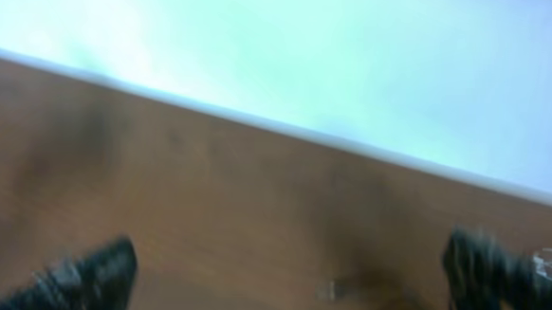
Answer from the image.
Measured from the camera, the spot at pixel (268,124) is 0.67 meters away.
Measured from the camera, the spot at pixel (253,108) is 0.66 meters away.
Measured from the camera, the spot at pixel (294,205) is 0.55 meters away.
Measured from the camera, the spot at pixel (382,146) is 0.63 meters away.
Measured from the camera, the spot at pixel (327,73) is 0.55 meters away.
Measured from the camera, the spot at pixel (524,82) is 0.46 meters away.
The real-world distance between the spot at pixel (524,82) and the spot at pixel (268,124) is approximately 0.45 meters.
